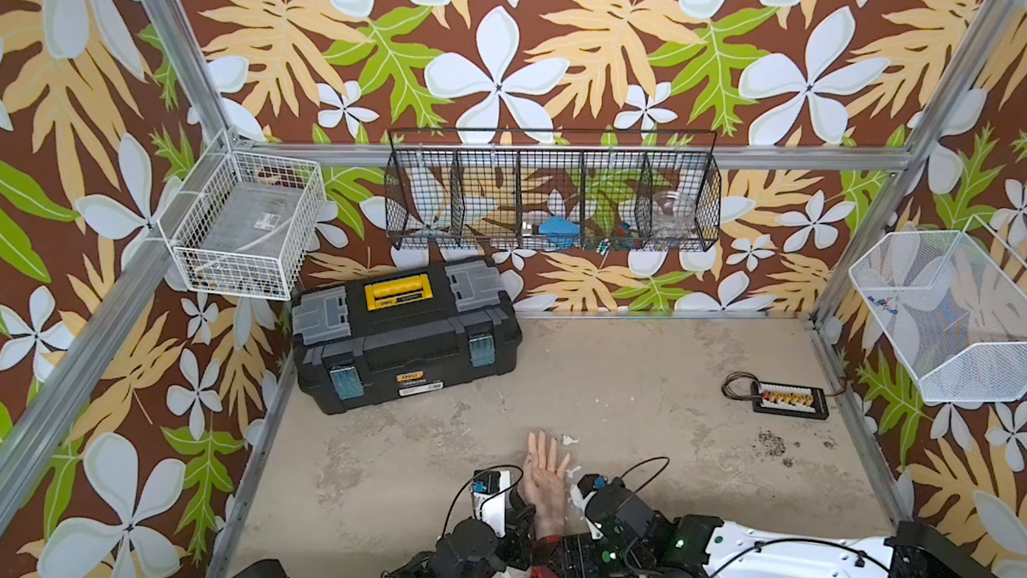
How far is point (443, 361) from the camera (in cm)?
100.6
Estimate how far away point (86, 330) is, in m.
0.643
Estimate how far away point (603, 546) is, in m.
0.734
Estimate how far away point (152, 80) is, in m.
0.781
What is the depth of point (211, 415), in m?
0.914
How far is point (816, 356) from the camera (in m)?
1.190
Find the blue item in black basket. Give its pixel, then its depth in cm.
(561, 233), 95.8 cm
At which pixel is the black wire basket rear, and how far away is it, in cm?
(489, 190), 99.2 cm
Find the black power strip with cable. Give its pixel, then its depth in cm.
(790, 400), 107.0 cm
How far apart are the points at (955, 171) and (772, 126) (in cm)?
29.2
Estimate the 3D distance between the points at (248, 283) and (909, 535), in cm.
86.8
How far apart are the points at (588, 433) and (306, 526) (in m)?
0.528
